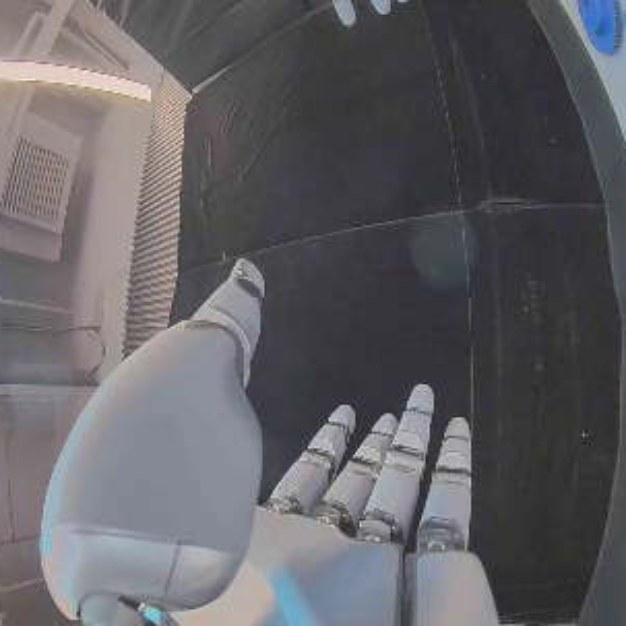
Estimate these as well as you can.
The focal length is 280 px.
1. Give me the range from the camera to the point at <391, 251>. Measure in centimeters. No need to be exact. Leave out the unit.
72
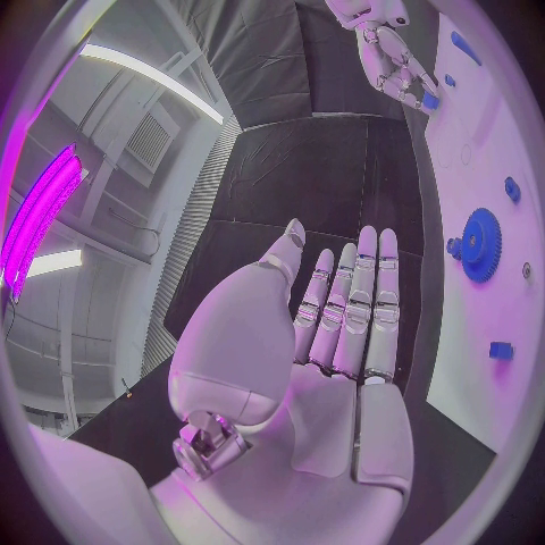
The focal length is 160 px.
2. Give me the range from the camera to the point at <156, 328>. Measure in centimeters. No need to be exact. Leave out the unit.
106
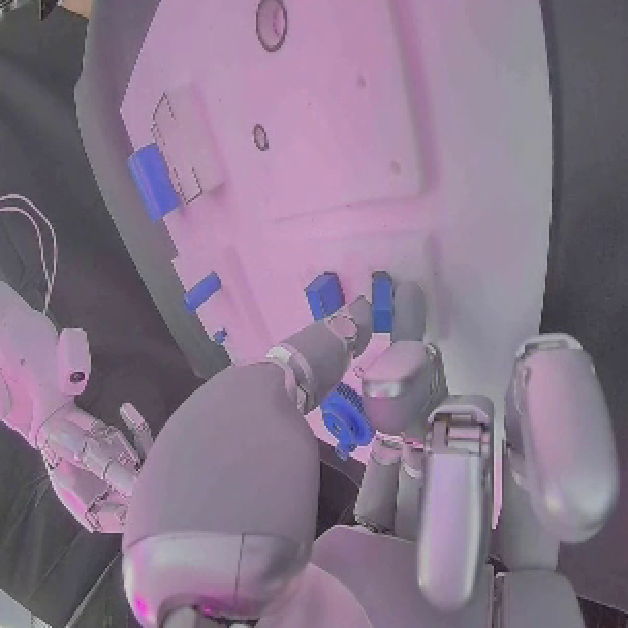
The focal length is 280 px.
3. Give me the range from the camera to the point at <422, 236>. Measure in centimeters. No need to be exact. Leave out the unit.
12
